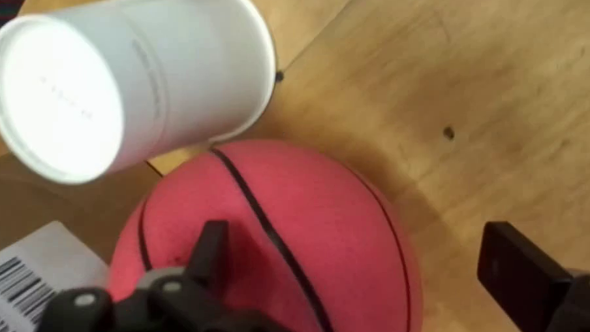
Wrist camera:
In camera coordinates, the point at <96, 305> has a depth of 10.2 cm.
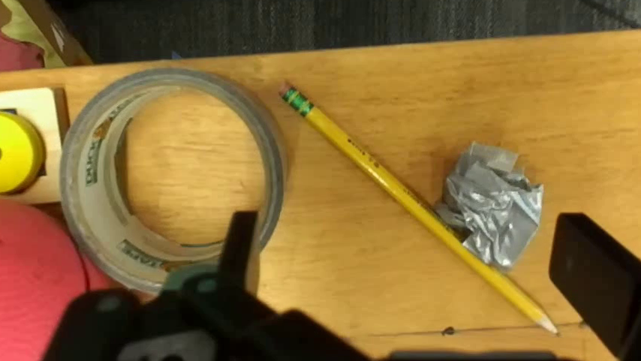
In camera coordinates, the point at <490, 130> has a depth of 26.7 cm.
